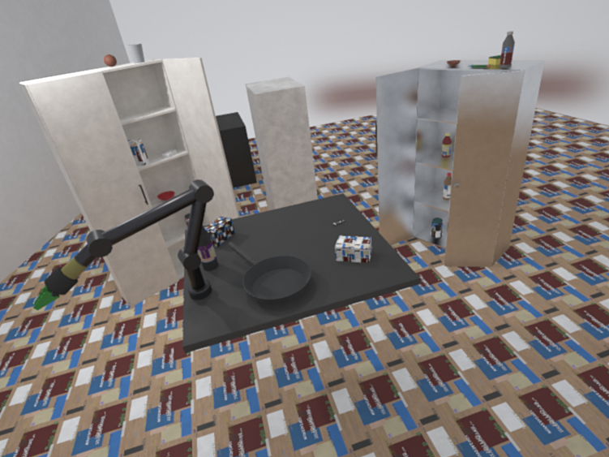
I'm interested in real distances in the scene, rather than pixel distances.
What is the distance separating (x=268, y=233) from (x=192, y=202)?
51.7 cm

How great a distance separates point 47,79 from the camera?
1.925m

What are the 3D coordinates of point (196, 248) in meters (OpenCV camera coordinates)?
(-0.356, 0.067, 1.233)

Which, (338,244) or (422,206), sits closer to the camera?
(338,244)

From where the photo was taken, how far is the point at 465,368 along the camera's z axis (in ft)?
6.100

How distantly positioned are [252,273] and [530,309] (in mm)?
1718

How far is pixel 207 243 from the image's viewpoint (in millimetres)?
1389

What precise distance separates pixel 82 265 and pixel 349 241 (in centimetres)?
86.1

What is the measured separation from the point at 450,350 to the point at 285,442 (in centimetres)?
95.9

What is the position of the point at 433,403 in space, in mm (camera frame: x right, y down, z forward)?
(600, 815, 1722)

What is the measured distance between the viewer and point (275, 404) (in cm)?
182.3

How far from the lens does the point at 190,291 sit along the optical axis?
129.2cm

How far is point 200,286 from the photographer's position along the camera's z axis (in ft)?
4.251

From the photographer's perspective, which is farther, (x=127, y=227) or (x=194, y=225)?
(x=194, y=225)

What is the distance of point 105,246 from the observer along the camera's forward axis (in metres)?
1.067

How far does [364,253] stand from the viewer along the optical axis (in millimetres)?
1346

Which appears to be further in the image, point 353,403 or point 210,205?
point 210,205
